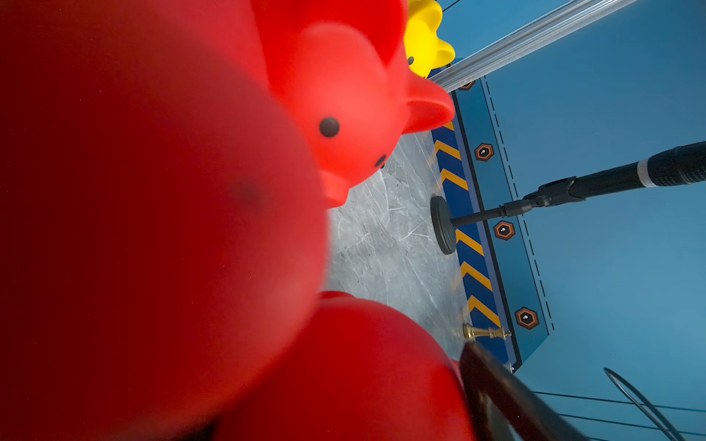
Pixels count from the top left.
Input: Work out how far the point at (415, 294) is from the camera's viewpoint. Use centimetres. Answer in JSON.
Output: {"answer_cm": 31.7}
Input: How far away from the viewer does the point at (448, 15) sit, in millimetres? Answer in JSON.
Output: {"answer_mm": 528}
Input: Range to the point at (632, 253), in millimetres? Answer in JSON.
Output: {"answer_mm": 495}
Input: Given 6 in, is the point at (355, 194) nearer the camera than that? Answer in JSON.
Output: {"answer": false}
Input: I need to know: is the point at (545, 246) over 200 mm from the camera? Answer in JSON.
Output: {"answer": true}
